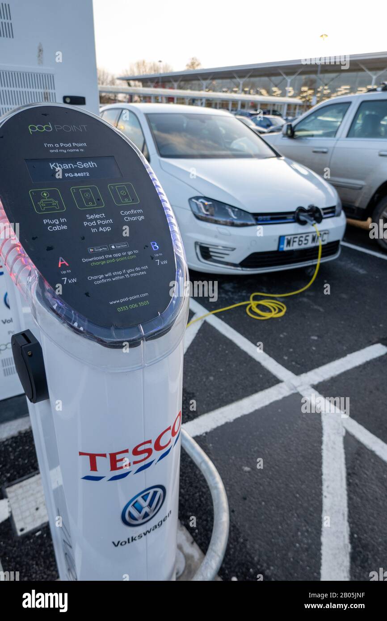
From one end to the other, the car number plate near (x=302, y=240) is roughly 0.47 m.
